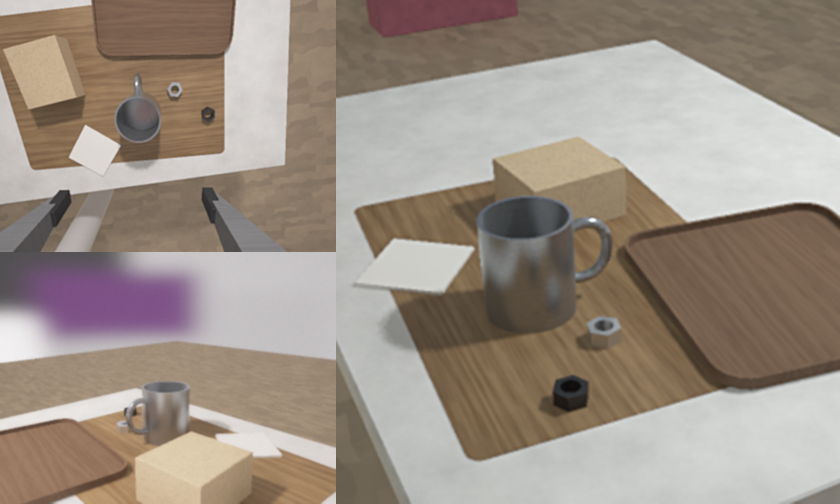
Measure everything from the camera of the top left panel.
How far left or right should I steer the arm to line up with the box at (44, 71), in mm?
left 175 millimetres
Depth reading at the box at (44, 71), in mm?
about 414 millimetres
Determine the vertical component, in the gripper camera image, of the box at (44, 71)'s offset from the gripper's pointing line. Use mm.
up 77 millimetres
